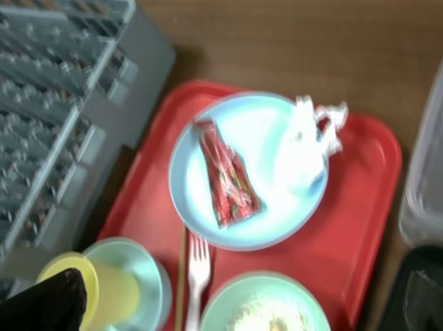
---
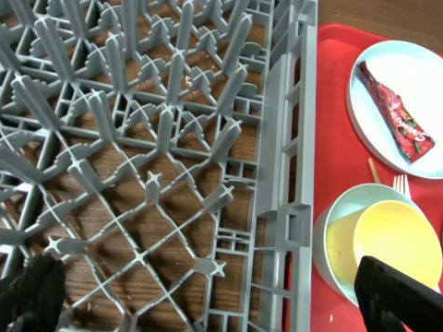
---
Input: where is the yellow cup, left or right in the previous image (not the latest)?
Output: left
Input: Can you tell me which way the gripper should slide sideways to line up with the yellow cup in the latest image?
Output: right
